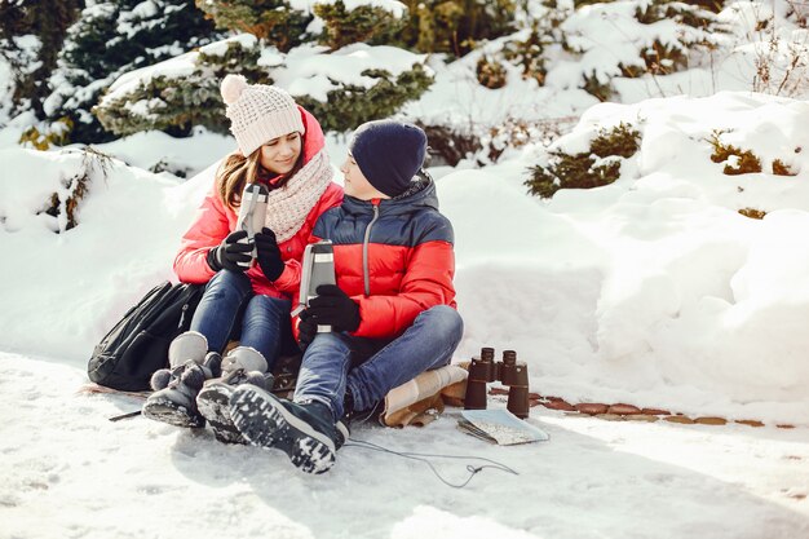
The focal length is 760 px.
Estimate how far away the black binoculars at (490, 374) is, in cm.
318.9
